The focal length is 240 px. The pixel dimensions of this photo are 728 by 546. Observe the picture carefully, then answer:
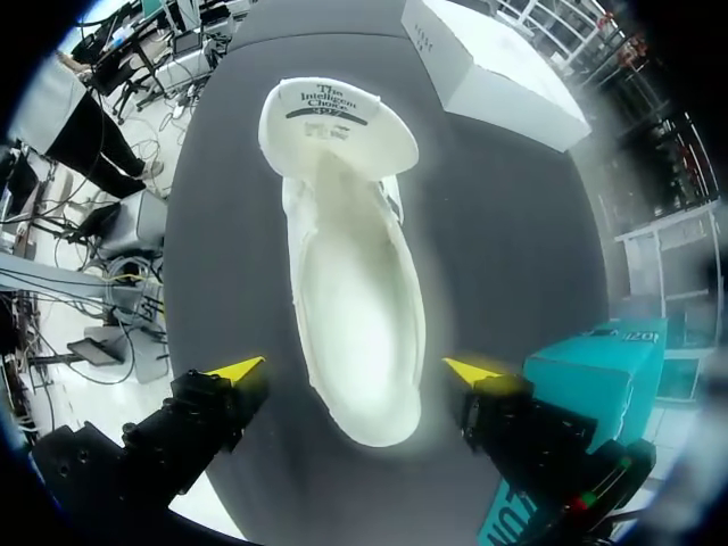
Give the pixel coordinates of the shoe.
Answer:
(353,303)

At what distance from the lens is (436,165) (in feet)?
0.829

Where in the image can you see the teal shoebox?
[593, 374]

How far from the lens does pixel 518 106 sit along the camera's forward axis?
22.4 centimetres

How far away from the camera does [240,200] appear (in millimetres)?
226

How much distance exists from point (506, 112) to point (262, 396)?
0.427 m

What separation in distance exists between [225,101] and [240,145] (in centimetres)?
10.7

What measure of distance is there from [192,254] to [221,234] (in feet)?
0.132

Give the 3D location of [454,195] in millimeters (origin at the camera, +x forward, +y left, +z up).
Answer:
(250, -113, 91)

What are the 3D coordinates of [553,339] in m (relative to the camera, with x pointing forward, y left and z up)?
(0.242, -0.274, -0.091)

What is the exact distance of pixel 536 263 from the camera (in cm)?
25.2

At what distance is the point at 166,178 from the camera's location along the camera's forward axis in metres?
0.960

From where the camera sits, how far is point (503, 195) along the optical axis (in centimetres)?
25.9

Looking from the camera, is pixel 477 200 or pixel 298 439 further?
pixel 477 200

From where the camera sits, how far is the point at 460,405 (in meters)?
0.079

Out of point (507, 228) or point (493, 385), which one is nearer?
point (493, 385)

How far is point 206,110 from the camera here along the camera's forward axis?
23.8cm

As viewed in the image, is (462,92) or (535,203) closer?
(462,92)

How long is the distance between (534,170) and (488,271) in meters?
0.211
